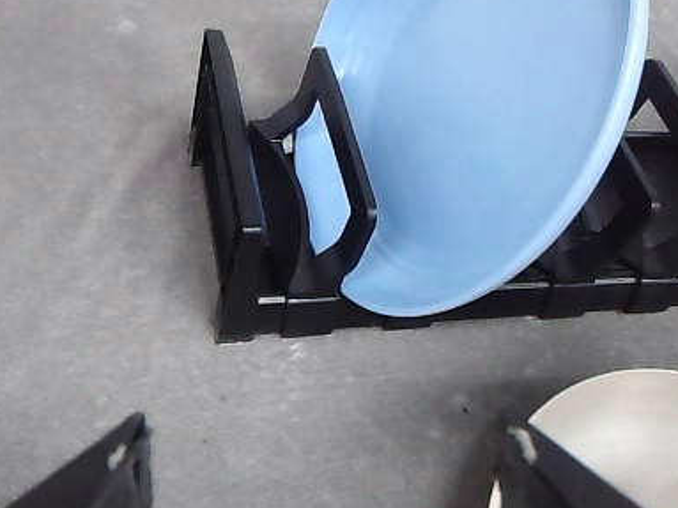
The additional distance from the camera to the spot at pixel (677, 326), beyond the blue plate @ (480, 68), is 3.1 in.
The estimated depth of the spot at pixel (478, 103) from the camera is 13.4 in.
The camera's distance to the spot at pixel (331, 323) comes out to 14.3 in.
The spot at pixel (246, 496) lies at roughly 12.5 in from the camera.
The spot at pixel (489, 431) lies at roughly 14.2 in from the camera.
